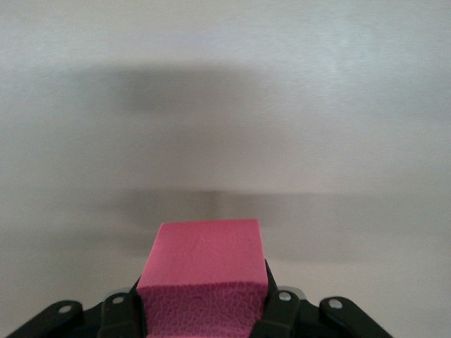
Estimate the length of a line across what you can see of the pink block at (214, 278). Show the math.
Physical size ~ 5.4 cm
Edges: (140, 278), (266, 278)
Size in pixels = 266 - 140 = 126 px
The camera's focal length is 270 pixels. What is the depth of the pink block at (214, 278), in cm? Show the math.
Depth = focal length * physical size / size in pixels = 270 * 5.4 / 126 = 11.6 cm
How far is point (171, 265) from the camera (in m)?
0.124
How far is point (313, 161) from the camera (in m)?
0.210
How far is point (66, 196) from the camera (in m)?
0.233
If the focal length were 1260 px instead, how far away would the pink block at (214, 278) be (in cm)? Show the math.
Depth = focal length * physical size / size in pixels = 1260 * 5.4 / 126 = 54.0 cm
